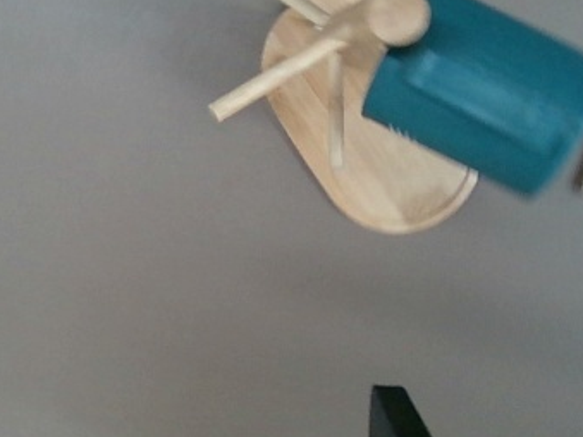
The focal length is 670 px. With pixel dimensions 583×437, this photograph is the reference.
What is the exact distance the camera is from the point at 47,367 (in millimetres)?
595

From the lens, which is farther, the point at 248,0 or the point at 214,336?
the point at 214,336

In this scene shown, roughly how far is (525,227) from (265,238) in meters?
0.223

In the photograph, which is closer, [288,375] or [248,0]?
[248,0]

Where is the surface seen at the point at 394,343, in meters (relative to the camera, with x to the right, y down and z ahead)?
(0.089, 0.110, 0.613)

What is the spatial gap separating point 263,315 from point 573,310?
270 millimetres

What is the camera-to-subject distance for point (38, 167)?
1.816 feet

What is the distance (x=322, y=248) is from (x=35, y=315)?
263 millimetres

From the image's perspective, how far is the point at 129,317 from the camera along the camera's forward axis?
590 mm

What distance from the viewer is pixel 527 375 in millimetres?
629

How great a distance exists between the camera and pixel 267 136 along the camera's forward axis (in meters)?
0.563

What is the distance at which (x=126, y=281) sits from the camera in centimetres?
58.2

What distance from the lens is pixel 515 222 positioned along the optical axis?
1.956 ft

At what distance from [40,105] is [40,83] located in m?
0.019

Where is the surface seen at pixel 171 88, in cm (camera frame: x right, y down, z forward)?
(-10.1, -10.9, 54.8)

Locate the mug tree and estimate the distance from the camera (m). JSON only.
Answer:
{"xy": [389, 174], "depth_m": 0.571}

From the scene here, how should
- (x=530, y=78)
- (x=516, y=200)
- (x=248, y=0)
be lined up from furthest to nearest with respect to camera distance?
(x=516, y=200)
(x=248, y=0)
(x=530, y=78)

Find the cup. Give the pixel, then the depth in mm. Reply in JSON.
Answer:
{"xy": [485, 92], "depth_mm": 304}

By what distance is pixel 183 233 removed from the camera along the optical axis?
57.6 cm
